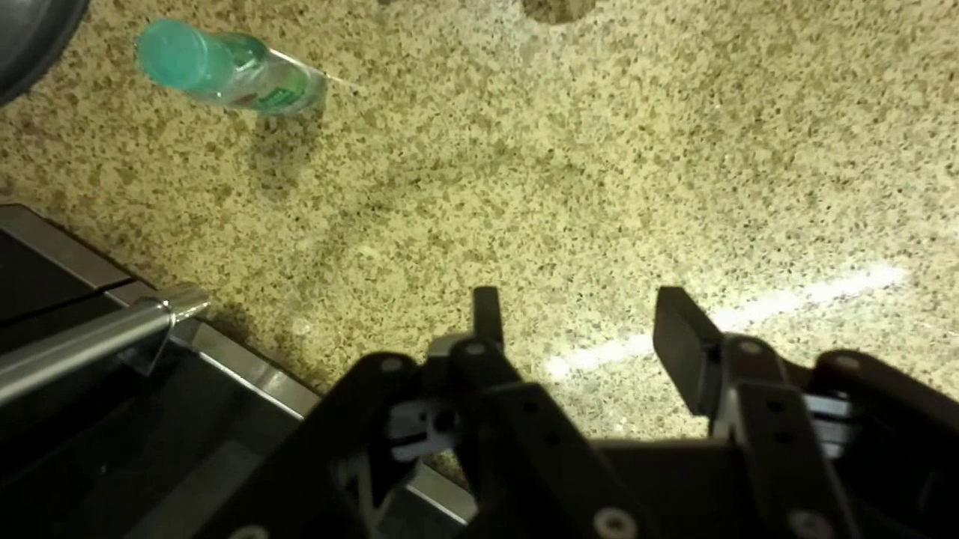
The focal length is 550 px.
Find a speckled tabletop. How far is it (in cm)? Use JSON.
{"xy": [524, 187], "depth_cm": 30.7}
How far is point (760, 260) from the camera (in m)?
0.307
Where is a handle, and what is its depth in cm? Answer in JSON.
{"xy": [85, 344], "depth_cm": 20.2}
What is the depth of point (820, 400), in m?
0.114
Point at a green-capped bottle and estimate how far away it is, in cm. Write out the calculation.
Location: (233, 71)
Edges: (223, 105), (238, 33)
Apparent size = √((238 - 223)² + (105 - 33)²) = 74 px
Real size ≈ 2.9 cm
Distance = focal length × real size / apparent size = 550 × 2.9 / 74 = 21.6 cm
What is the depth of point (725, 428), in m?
0.115
